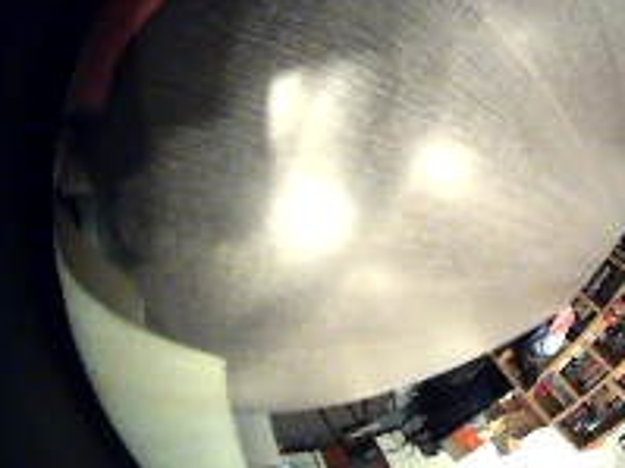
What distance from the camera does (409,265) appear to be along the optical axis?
0.120 metres

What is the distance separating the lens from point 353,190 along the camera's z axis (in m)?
0.093

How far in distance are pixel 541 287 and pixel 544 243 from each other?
0.093 metres

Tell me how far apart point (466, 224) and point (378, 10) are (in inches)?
4.19

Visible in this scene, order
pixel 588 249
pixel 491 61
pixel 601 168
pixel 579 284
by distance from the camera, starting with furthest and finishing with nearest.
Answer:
pixel 579 284, pixel 588 249, pixel 601 168, pixel 491 61

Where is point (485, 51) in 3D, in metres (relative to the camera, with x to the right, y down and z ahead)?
(0.053, -0.070, 0.056)

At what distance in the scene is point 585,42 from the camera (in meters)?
0.037

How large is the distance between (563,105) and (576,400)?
226.9 centimetres

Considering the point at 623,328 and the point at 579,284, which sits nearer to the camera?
the point at 579,284

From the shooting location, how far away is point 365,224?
4.05 inches

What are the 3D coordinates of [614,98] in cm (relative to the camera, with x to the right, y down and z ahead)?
(17.9, -9.5, 4.7)

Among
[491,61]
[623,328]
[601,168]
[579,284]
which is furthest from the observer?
[623,328]

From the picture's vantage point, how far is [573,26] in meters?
0.036

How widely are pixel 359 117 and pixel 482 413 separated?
2.682 meters

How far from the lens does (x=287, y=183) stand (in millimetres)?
91

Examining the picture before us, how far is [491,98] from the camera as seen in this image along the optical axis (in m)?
0.067

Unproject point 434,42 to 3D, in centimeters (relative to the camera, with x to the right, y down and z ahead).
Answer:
(3.1, -6.5, 5.9)

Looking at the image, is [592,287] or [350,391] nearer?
[350,391]

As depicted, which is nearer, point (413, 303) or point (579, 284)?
point (413, 303)

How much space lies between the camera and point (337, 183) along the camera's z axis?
0.300 feet

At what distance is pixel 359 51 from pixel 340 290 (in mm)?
104

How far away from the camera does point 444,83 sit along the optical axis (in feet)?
0.218

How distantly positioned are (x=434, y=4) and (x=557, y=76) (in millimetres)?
76
